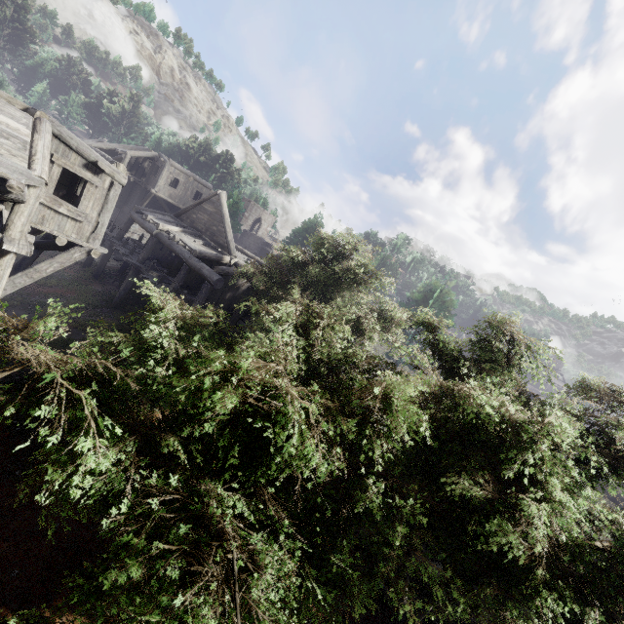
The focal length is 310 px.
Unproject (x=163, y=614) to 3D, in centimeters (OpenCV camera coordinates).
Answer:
(-118, 241, 249)

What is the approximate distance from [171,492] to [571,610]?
7.55 m

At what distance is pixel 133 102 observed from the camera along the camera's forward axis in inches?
2270

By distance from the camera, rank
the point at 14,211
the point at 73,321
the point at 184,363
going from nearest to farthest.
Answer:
the point at 184,363
the point at 14,211
the point at 73,321

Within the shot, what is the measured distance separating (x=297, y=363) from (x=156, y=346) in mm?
2706

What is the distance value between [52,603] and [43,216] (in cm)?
1012

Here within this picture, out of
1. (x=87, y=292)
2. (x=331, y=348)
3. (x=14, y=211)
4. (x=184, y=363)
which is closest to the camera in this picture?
(x=184, y=363)

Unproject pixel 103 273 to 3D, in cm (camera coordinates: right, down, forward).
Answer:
(-1552, -287, 2327)

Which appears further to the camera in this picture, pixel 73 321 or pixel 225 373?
pixel 73 321

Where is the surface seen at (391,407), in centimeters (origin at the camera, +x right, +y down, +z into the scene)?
(101, 121, 396)

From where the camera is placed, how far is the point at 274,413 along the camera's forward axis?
3.43 metres

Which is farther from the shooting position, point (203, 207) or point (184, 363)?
point (203, 207)

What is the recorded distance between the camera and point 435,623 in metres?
9.07

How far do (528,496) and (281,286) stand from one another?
10.6m

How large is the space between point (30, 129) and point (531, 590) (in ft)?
48.5

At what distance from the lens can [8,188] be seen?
712 centimetres

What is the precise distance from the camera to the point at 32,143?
809 centimetres

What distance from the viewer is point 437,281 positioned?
1099 inches

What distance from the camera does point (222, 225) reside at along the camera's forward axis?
1908cm

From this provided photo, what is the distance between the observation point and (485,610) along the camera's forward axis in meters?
4.62

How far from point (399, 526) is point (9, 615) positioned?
7988 millimetres

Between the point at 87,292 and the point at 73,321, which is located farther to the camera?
the point at 87,292

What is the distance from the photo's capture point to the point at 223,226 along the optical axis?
18922 millimetres
